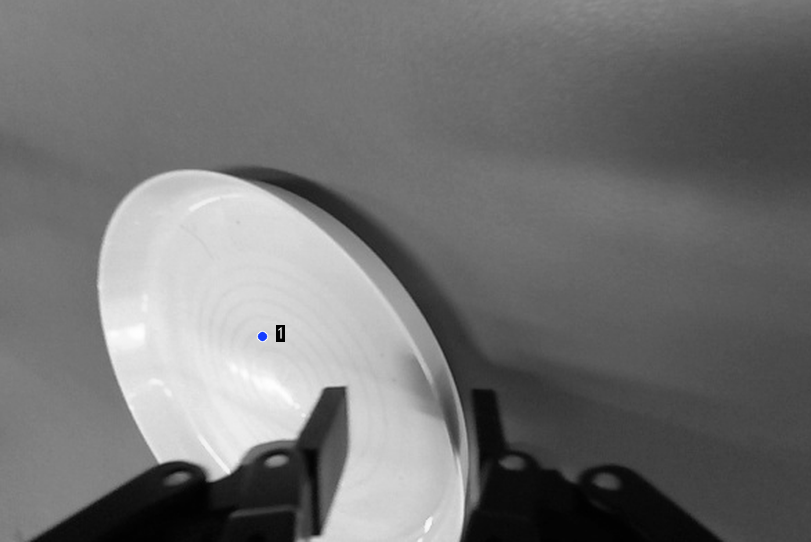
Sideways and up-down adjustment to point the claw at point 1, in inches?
2.5 in to the left / 0.4 in up.

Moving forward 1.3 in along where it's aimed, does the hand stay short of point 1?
Yes.

